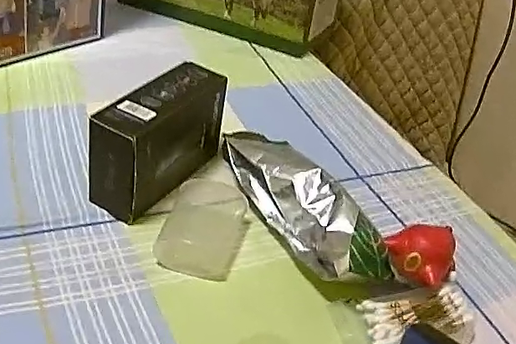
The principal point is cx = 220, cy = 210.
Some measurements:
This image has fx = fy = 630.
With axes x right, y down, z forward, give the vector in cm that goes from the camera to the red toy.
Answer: (15.3, 5.4, 40.8)
